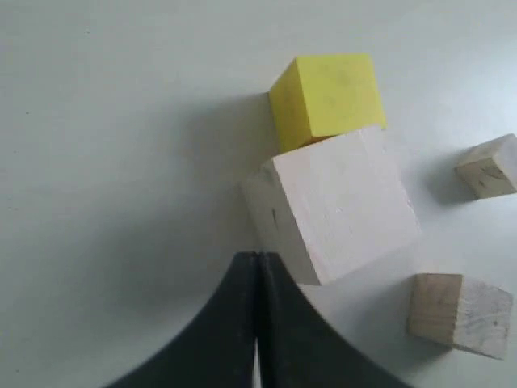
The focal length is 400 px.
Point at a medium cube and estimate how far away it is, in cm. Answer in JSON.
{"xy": [329, 205], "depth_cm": 23.8}
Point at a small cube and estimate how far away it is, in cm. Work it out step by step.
Position in the image: (458, 311)
Endpoints: (452, 347), (469, 278)
Size in the image = sqrt((469 - 452)^2 + (347 - 278)^2) = 71 px
True size ≈ 5.0 cm
Depth = focal length * true size / size in the image = 400 * 5.0 / 71 = 28.2 cm
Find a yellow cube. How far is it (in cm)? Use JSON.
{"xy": [325, 96], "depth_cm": 27.2}
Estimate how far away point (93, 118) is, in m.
0.28
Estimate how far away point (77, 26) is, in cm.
29.5
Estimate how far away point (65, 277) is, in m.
0.26
